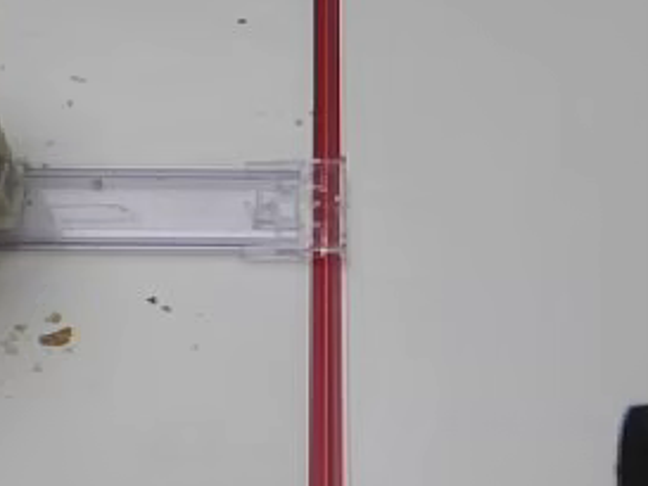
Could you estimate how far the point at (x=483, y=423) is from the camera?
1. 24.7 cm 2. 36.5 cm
2
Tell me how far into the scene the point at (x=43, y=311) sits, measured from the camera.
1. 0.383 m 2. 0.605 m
1
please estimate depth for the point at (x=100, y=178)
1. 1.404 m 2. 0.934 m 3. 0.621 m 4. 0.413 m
4
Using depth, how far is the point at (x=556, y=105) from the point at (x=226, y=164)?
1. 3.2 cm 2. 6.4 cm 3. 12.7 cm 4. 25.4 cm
3
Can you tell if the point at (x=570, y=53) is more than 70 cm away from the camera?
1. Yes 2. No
2
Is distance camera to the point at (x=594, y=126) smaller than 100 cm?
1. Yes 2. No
1
